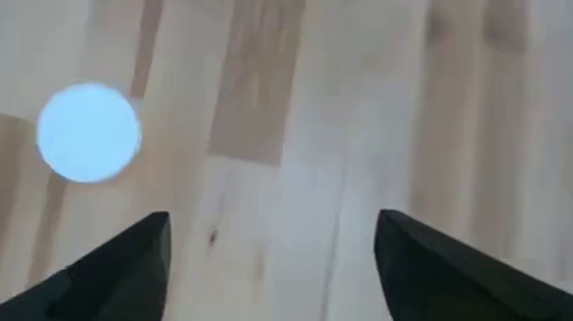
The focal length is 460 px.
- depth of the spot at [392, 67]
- About 12.6 inches from the camera.
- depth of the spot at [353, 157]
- About 12.1 inches from the camera.
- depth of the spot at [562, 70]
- About 14.1 inches from the camera.
